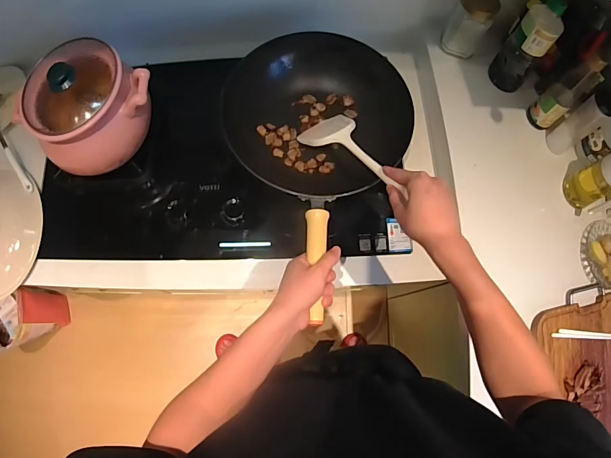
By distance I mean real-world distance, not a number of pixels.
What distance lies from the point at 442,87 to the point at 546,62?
0.838ft

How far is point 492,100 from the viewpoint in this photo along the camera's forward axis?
0.78 m

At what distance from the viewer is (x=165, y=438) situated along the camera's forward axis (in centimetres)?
41.2

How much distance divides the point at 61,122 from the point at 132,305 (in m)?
1.07

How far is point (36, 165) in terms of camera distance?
76.4 cm

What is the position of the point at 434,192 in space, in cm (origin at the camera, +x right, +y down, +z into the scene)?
(15.5, -4.3, 48.4)

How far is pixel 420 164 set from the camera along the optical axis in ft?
2.71

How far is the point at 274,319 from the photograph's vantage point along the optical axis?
0.51m

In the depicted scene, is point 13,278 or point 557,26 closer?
point 557,26

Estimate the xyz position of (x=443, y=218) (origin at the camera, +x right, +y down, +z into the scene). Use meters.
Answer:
(0.162, -0.012, 0.474)

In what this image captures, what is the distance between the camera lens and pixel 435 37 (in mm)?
779

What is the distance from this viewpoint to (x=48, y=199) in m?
0.75

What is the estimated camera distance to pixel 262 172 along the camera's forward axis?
71.6 centimetres

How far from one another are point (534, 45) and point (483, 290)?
0.49 m

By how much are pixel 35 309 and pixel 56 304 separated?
0.11 m

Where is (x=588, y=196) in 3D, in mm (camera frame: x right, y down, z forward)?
(608, -63, 743)

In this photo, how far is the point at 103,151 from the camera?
66.2 cm

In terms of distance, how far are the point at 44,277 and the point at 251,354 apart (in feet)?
1.76

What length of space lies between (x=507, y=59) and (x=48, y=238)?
1.00 meters
